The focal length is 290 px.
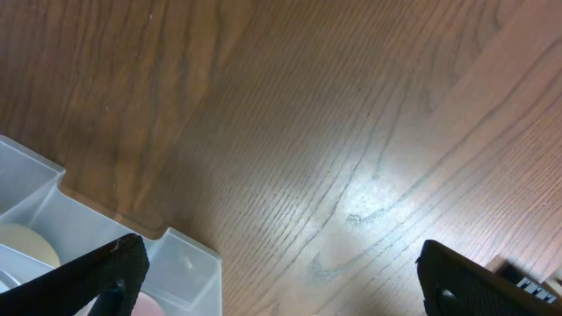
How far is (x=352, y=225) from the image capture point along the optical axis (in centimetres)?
29.4

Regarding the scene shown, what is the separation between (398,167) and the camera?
0.276 metres

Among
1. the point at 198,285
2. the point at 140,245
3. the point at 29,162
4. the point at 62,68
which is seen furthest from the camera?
the point at 198,285

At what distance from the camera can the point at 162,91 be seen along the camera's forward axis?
0.235 meters

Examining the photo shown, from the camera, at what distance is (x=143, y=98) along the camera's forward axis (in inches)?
9.27

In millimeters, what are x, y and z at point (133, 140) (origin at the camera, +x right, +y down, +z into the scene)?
(-126, -14, 246)

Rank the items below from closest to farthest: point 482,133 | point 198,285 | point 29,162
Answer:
point 29,162
point 482,133
point 198,285

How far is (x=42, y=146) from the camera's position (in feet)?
0.793

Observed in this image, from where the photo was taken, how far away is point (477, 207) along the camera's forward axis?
30.0cm

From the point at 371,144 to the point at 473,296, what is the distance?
206mm

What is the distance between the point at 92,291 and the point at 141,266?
0.96 inches

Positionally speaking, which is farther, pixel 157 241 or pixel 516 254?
pixel 516 254

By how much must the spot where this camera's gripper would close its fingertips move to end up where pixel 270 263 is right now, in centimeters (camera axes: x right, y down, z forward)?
(-0.8, 7.9, 20.8)

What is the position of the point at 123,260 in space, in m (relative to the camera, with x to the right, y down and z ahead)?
(-0.045, 0.030, 0.083)

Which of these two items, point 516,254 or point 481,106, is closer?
point 481,106

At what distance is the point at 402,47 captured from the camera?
0.239 metres

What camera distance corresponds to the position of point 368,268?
0.315m

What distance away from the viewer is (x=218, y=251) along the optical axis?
0.292 metres

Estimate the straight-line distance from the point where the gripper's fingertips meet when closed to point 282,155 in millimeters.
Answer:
171

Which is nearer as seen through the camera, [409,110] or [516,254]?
[409,110]

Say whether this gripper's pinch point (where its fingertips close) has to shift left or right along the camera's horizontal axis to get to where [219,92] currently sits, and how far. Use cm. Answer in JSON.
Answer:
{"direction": "left", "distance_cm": 4.9}

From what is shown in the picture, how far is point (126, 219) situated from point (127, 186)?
0.036m

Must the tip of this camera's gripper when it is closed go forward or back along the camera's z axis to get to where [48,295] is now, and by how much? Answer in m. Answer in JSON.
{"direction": "back", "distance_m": 0.037}

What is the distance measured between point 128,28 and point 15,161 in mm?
154

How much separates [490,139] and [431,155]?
0.060 m

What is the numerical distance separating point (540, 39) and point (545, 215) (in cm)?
19.1

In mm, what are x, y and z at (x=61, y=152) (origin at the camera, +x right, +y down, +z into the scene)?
(-188, -4, 245)
